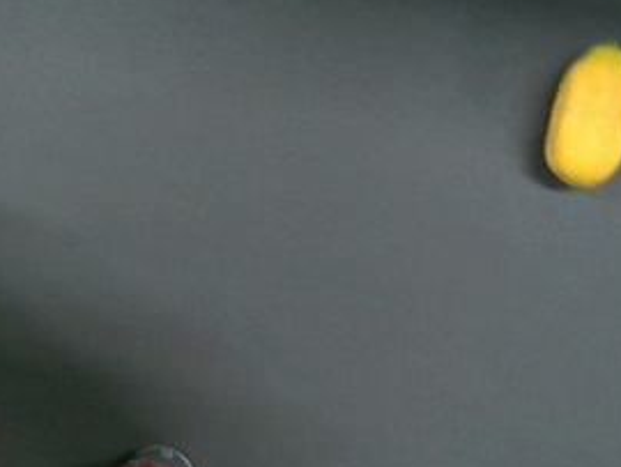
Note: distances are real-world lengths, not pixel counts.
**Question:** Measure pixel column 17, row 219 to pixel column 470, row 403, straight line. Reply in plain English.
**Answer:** Straight-line distance, pixel column 17, row 219 to pixel column 470, row 403: 33.7 centimetres.

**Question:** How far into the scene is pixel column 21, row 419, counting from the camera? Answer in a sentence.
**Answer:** Pixel column 21, row 419 has a depth from the camera of 62.4 centimetres.

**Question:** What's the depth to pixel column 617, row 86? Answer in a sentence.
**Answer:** In this image, the depth of pixel column 617, row 86 is roughly 53.5 centimetres.

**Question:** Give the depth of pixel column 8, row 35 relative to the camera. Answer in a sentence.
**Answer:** By my estimate, pixel column 8, row 35 is 59.8 centimetres from the camera.

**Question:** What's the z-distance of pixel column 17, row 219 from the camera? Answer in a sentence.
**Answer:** Pixel column 17, row 219 has a depth from the camera of 61.0 centimetres.

